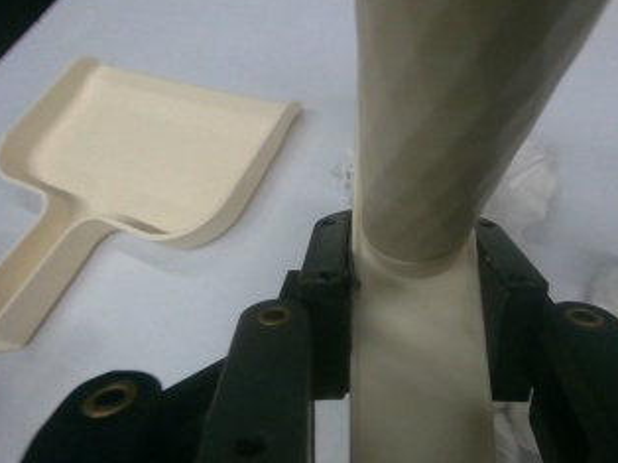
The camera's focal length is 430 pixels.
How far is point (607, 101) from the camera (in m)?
0.208
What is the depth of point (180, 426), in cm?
6.3
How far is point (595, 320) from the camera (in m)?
0.072
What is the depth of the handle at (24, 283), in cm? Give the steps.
Physical size ≈ 3.2 cm
Endpoints: (0, 263), (51, 304)
Apparent size = √((51 − 0)² + (304 − 263)²) = 65 px
Distance from the camera = focal length × physical size / apparent size = 430 × 3.2 / 65 = 21.2 cm
